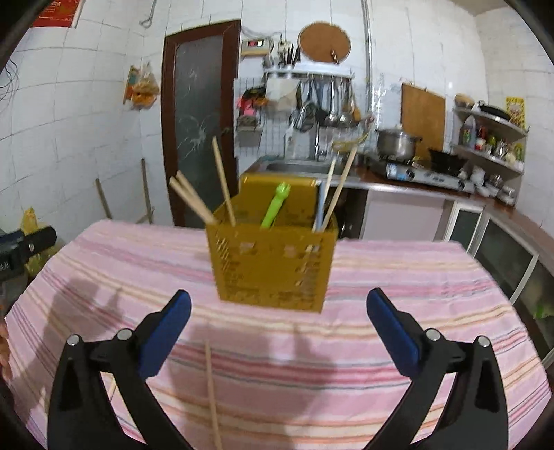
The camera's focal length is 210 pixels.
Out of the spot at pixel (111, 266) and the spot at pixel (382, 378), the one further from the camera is the spot at pixel (111, 266).
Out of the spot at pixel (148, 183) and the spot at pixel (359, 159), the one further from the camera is the spot at pixel (148, 183).
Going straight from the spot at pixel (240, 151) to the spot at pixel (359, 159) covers 3ft.
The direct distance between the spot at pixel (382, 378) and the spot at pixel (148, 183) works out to 7ft.
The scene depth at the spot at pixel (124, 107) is 4ft.
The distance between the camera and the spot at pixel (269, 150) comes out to 5ft.
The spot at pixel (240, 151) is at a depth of 5ft.
